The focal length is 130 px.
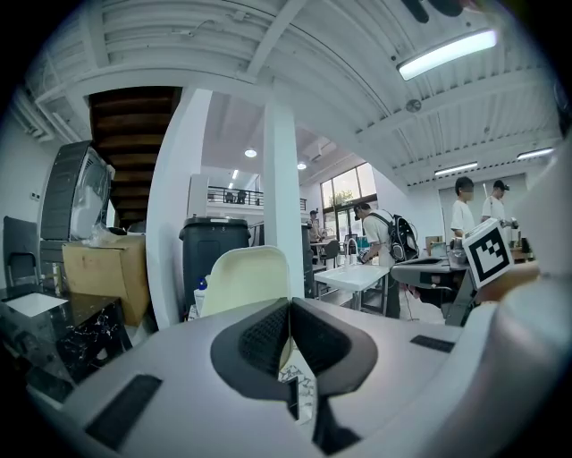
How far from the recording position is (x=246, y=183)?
628.0cm

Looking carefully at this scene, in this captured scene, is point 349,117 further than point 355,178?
No

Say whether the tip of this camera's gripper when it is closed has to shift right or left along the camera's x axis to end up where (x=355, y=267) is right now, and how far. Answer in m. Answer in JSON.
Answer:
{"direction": "right", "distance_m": 0.760}

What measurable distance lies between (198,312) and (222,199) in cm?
587.3

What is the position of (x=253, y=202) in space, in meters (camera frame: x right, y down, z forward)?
(-1.553, -1.250, 5.939)

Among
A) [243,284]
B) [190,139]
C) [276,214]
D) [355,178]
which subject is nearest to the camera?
[243,284]

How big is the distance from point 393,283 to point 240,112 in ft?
17.109

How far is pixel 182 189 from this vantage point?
1312 mm

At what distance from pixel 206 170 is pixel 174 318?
19.679ft

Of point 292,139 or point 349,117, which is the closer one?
point 292,139

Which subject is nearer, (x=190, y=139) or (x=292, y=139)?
(x=292, y=139)

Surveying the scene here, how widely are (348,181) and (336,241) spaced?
13.520 ft

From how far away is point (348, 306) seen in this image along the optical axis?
1528 millimetres

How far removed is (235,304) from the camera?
127mm

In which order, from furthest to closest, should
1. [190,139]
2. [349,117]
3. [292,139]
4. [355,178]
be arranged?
[355,178]
[349,117]
[190,139]
[292,139]

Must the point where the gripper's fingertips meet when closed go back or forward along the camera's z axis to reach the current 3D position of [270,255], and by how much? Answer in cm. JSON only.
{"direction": "forward", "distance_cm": 2.4}

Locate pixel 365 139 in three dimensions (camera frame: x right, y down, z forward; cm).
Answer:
(130.3, -152.3, 184.6)

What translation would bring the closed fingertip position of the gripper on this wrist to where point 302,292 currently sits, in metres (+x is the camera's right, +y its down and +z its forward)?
(0.104, 0.422, 0.854)

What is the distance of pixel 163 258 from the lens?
72.9cm

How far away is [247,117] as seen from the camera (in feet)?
11.235

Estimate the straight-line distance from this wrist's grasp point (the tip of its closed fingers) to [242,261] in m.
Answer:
0.066

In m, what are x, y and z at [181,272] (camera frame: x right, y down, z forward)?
(-1.170, 0.468, 1.236)

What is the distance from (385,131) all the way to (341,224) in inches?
179.81

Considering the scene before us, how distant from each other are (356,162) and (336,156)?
95.7cm

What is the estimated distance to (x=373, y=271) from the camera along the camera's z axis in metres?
1.162

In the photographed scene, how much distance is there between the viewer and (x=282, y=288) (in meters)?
0.121

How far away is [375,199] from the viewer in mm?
4790
